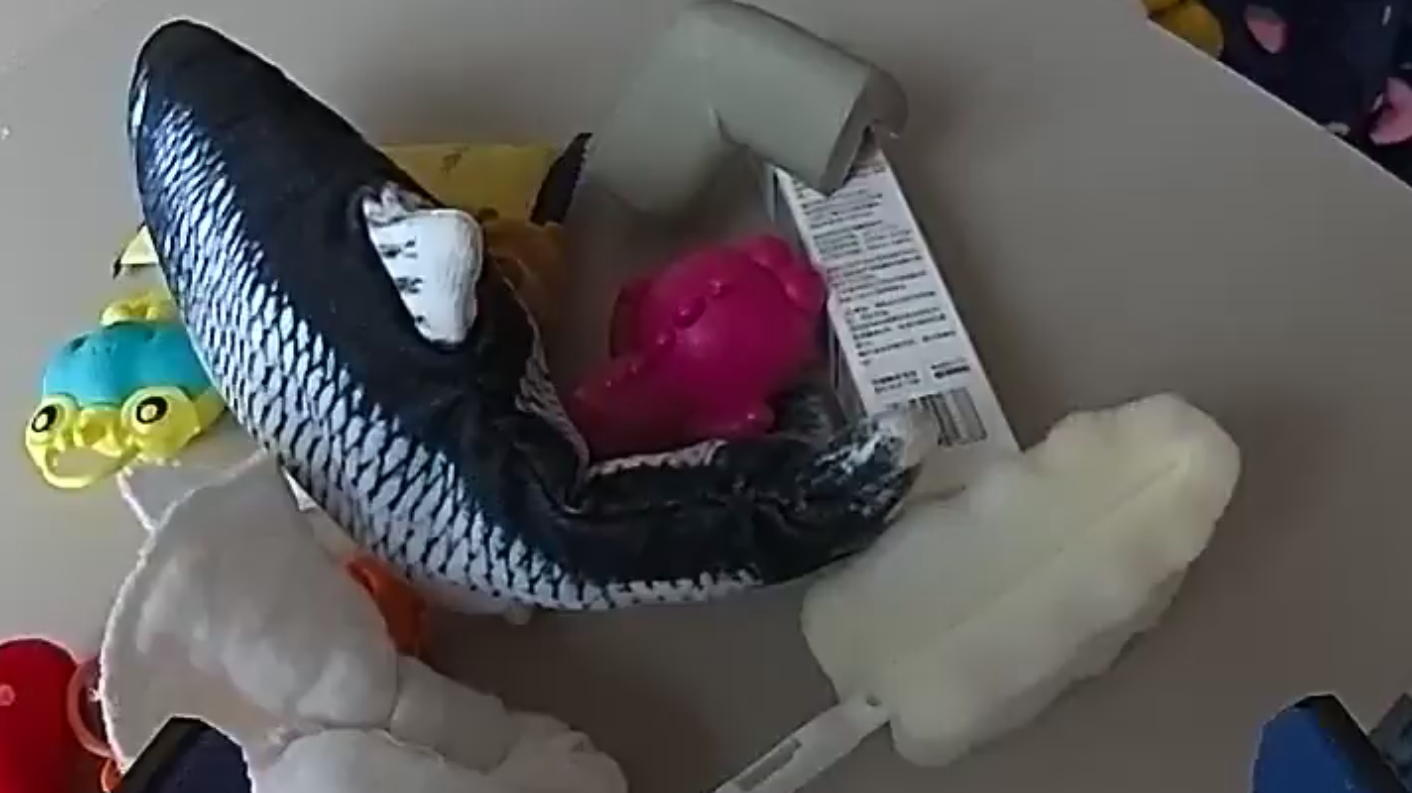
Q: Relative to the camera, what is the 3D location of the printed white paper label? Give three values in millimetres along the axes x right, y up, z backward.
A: [33, 19, -268]
